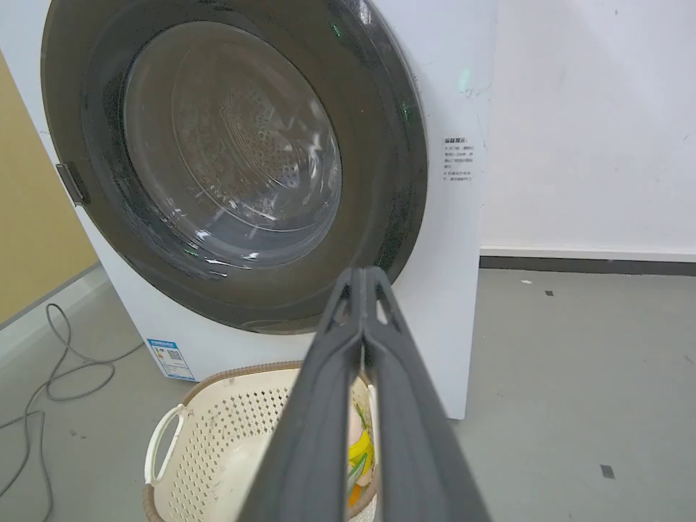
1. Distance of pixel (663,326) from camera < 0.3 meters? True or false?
False.
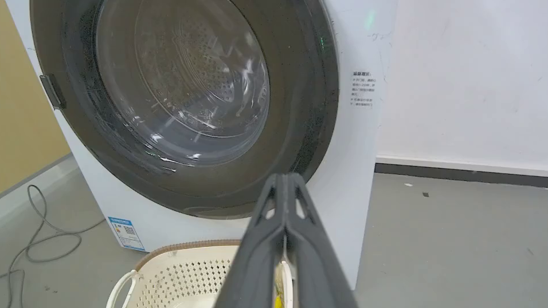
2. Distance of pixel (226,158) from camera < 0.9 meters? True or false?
True.
